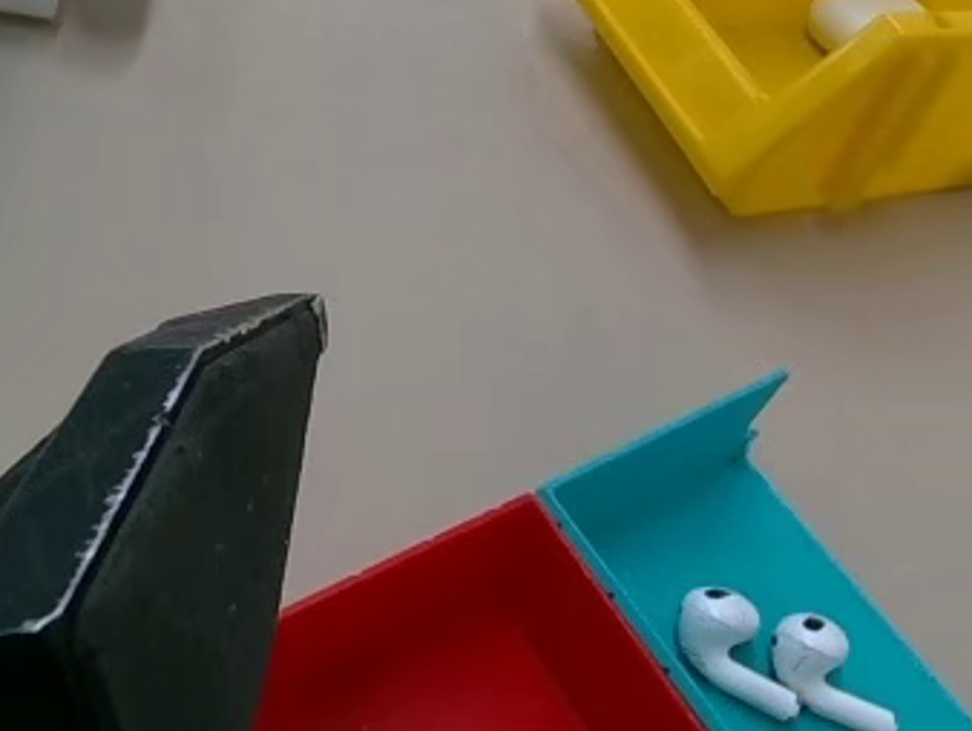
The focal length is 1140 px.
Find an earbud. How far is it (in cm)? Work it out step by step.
Position in the image: (720, 620)
Opposite edges: (700, 587), (754, 707)
Apparent size = sqrt((754 - 700)^2 + (707 - 587)^2) = 132 px
Physical size ≈ 2.6 cm
Distance = focal length * physical size / apparent size = 1140 * 2.6 / 132 = 22.5 cm
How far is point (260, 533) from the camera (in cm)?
8.2
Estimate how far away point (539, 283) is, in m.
0.297
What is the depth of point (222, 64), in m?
0.316
